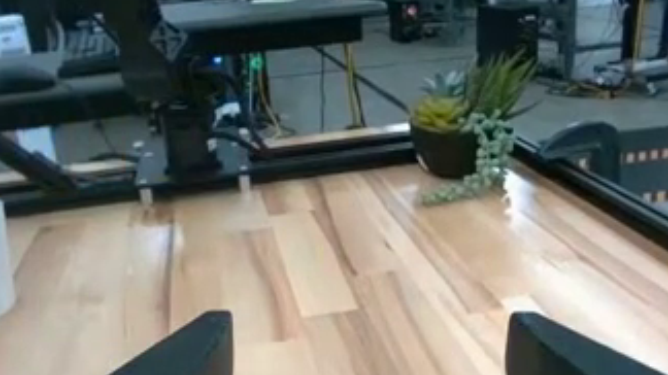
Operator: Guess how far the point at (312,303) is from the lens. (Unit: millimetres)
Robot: It's roughly 485 millimetres from the lens.
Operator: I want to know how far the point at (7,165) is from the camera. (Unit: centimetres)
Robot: The camera is 72.9 centimetres from the point at (7,165).
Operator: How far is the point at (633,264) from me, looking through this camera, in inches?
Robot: Approximately 20.1 inches.
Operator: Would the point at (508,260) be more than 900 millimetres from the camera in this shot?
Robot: No.
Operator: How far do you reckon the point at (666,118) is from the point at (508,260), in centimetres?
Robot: Roughly 358.7 centimetres in a straight line.
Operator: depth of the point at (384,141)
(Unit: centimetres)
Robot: It's roughly 80.9 centimetres from the lens.
